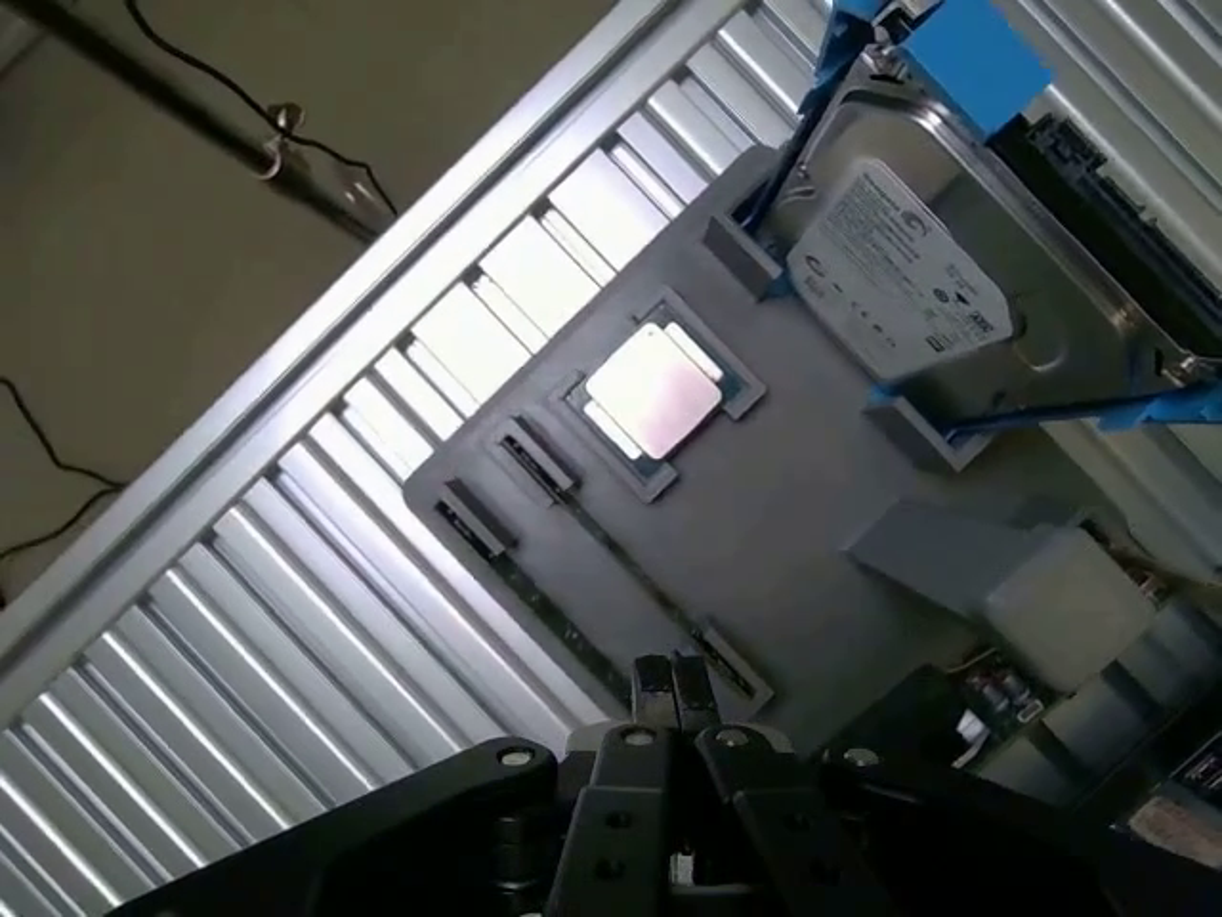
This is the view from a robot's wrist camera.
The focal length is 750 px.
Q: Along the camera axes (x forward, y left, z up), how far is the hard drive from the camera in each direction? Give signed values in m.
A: (0.185, -0.084, 0.053)
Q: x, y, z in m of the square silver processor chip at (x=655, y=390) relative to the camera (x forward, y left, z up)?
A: (0.290, -0.018, 0.029)
